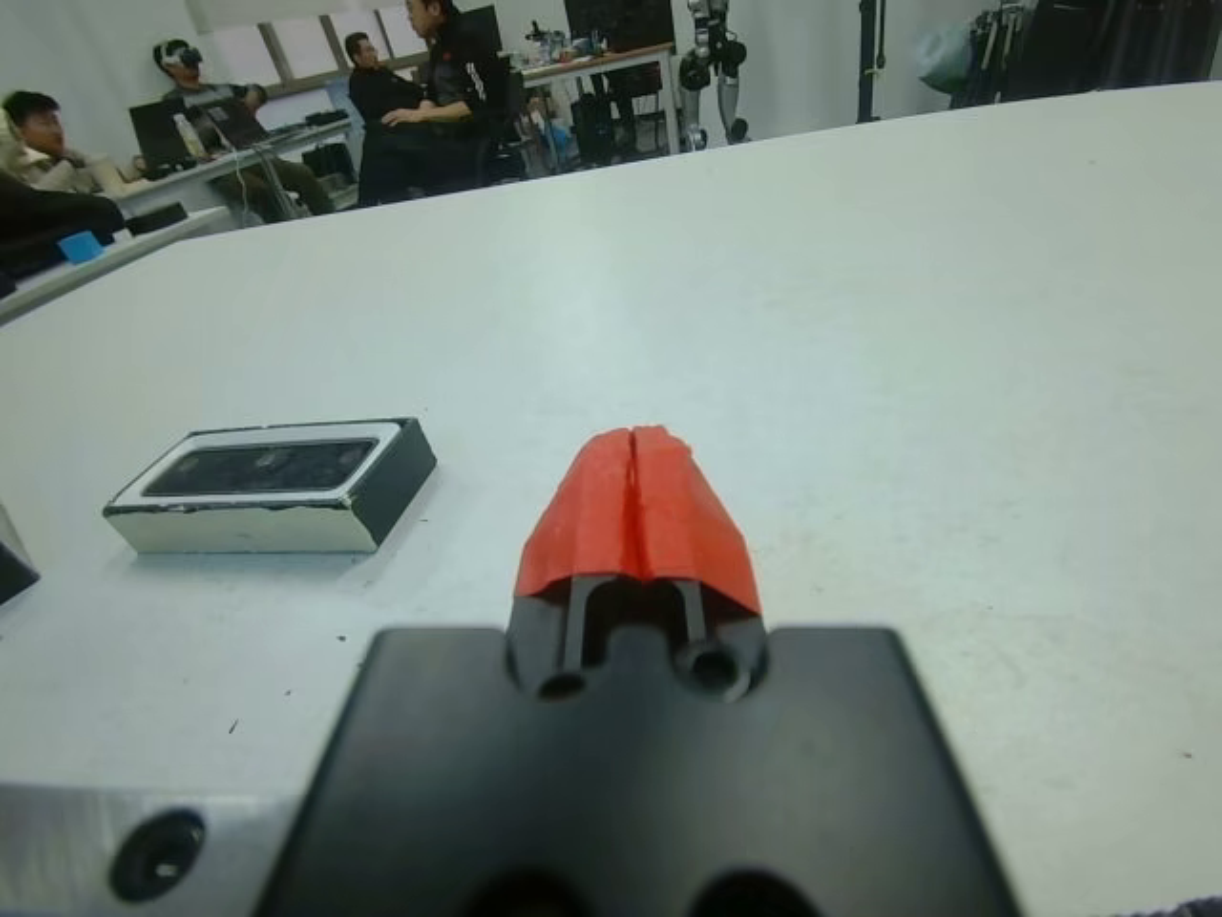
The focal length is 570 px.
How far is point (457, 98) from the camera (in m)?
2.00
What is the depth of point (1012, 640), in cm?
12.0
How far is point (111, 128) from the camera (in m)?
2.30
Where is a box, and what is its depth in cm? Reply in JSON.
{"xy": [277, 501], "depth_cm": 17.9}
